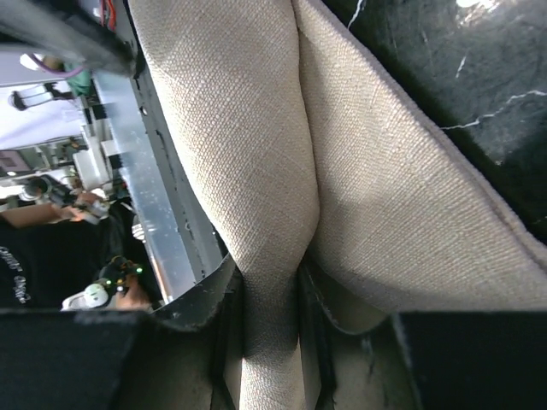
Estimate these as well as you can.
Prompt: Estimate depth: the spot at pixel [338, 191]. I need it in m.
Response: 0.110 m.

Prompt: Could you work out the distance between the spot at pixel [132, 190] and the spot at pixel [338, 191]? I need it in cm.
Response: 64.7 cm.

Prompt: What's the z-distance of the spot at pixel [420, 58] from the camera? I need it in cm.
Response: 7.7 cm.

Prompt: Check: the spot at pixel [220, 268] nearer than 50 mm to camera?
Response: No.

